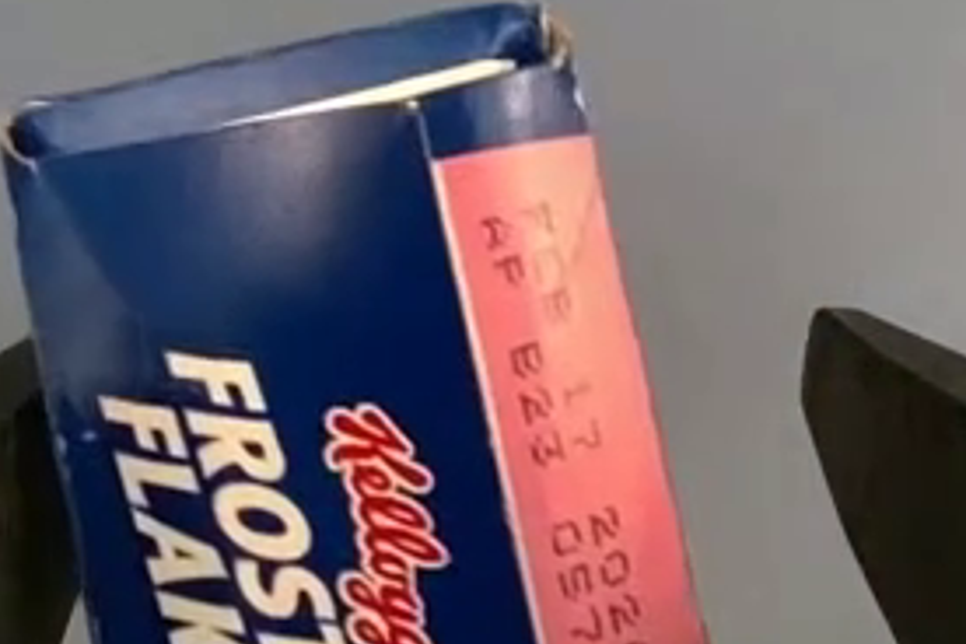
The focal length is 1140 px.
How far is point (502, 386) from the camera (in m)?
0.07
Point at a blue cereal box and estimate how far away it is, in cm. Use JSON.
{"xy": [393, 607], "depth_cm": 7.3}
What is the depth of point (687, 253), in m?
0.20
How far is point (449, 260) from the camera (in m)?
0.07
